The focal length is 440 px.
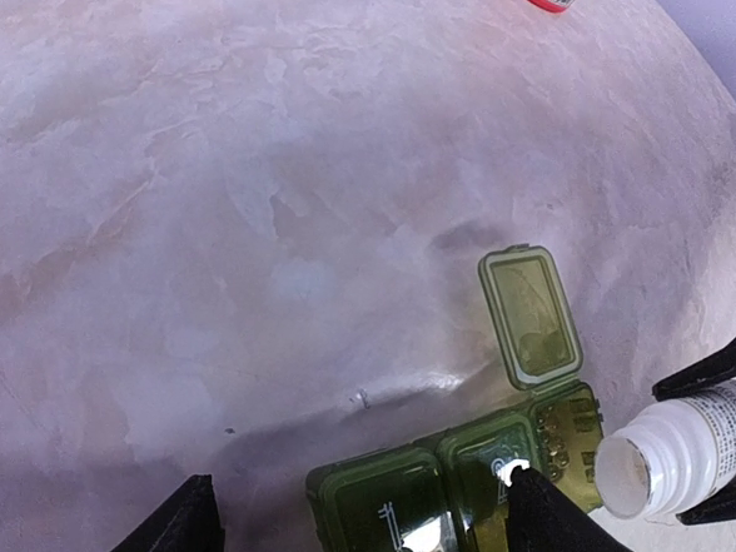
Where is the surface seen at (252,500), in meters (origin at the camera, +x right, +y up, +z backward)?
(-0.029, -0.057, -0.099)

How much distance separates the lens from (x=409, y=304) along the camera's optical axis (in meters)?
0.132

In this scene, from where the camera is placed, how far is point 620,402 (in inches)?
5.85

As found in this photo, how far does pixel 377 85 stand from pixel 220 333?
0.356ft

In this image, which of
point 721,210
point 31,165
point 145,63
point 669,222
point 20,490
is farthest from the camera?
point 721,210

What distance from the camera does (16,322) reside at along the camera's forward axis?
0.092 m

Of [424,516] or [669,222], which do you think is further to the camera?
[669,222]

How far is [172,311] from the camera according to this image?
0.109 meters

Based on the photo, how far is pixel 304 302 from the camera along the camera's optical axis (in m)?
0.122

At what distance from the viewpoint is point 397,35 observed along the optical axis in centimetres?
17.4

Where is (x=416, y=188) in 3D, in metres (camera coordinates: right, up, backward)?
(0.016, 0.030, -0.147)

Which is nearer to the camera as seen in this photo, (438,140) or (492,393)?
(492,393)

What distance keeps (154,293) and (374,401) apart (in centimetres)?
6.7

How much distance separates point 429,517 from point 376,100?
0.137 meters

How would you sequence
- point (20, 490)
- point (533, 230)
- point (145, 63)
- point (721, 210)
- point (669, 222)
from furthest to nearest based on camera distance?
point (721, 210) > point (669, 222) > point (533, 230) > point (145, 63) > point (20, 490)

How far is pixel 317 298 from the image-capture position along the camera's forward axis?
0.404 feet

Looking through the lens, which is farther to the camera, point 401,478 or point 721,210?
point 721,210

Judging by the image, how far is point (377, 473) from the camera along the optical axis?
8.8 centimetres

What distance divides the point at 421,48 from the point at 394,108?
0.143 ft

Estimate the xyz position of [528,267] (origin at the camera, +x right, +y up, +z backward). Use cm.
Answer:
(4.8, 0.3, -12.7)

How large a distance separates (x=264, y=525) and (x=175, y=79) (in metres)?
0.141

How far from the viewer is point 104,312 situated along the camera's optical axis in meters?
0.102

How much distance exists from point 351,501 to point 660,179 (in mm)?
237
